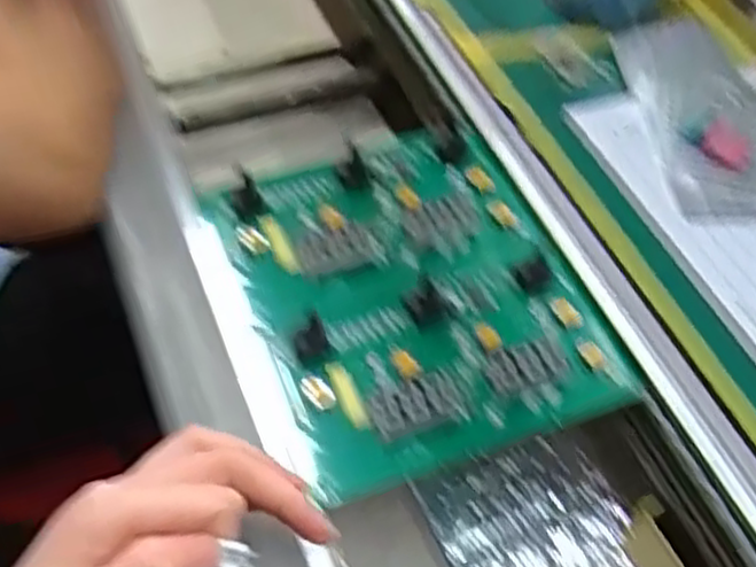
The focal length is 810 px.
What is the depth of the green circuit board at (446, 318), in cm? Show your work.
Opposite edges: (354, 146), (479, 454)
True span ≈ 16.6 cm
Span in the image = √((479 − 354)² + (454 − 146)²) = 332 px
Distance = focal length × true span ÷ span in the image = 810 × 16.6 ÷ 332 = 40.5 cm
